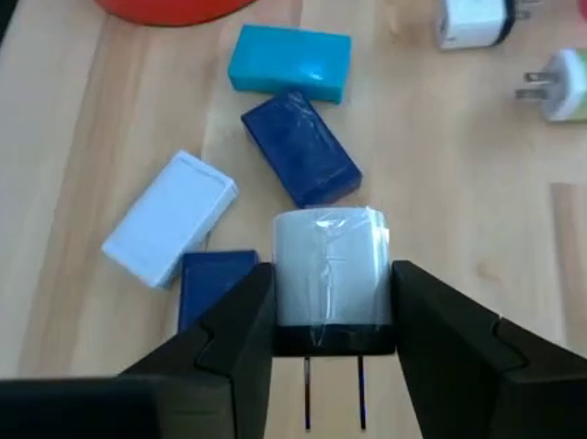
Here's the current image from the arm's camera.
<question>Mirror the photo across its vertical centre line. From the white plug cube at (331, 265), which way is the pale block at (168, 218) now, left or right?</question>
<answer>right</answer>
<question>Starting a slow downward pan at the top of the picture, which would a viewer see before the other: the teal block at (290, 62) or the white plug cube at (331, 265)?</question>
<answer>the teal block</answer>
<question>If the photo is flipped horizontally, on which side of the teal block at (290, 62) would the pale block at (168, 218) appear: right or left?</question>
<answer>right</answer>
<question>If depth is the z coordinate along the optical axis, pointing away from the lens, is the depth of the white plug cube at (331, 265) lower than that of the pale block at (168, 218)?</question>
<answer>yes</answer>
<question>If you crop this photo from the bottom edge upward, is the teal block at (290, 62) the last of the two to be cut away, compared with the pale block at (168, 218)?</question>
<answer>yes</answer>
